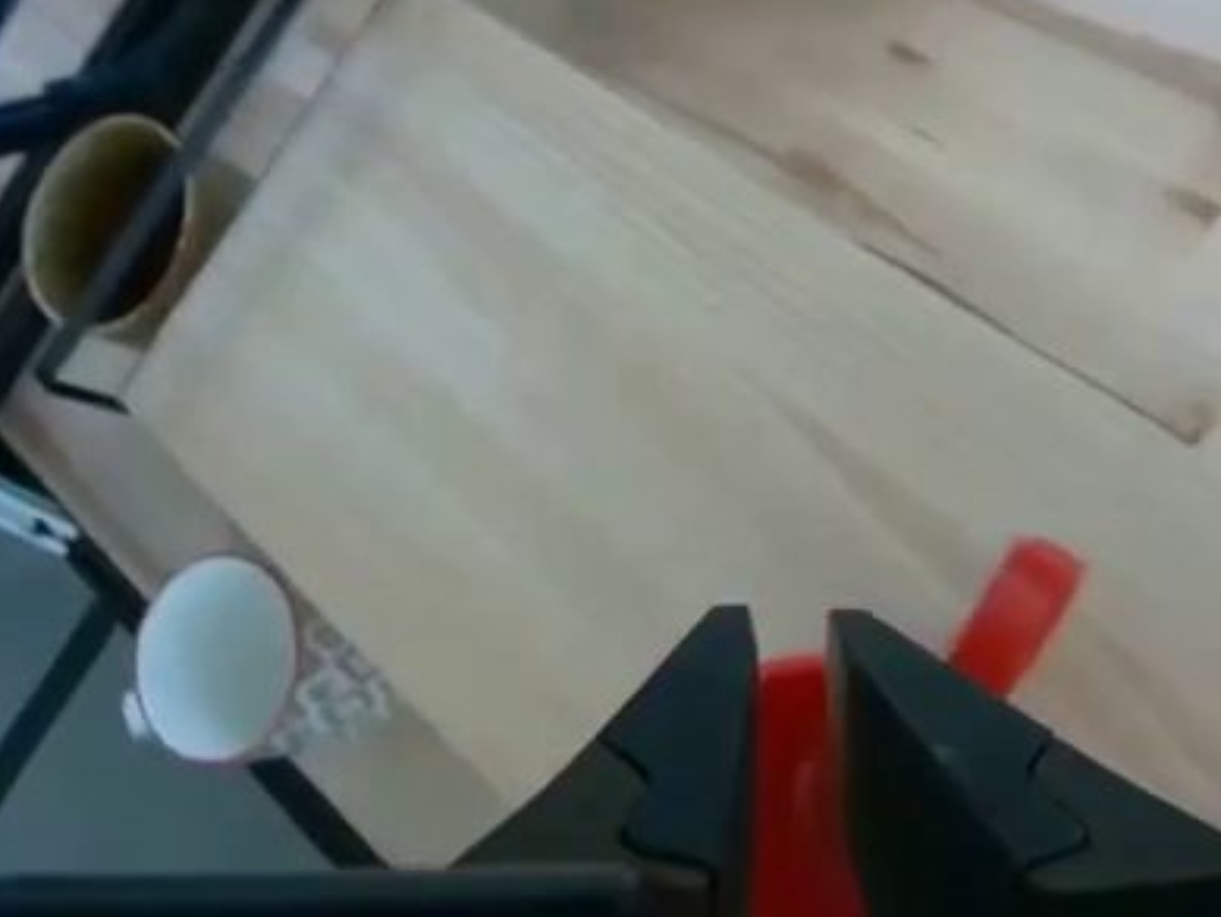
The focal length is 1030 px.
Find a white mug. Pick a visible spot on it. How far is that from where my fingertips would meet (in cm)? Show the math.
Where the fingertips would meet: pixel (818, 651), depth ≈ 10.9 cm
White mug: pixel (258, 683), depth ≈ 39.6 cm
Forward = object depth - fingertip depth = 39.6 - 10.9 = 28.7 cm
Right of the fingertips ≈ -18.9 cm
Down from the fingertips ≈ 6.2 cm
Distance = sqrt(forward^2 + right^2 + down^2) = sqrt(28.7^2 + (-18.9)^2 + 6.2^2) = 34.9 cm
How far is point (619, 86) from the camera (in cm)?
50.9
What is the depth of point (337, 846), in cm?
49.5
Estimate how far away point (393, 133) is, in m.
0.365
